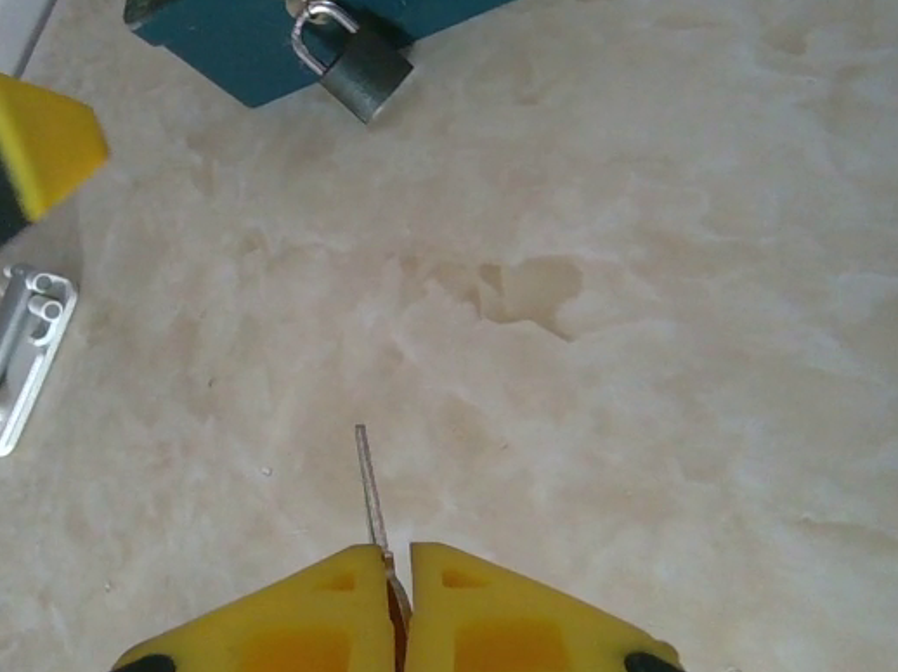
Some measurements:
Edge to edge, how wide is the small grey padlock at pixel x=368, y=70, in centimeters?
~2.8 cm.

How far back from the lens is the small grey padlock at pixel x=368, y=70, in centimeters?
~28.5 cm.

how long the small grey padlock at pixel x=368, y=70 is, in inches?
~2.0 in.

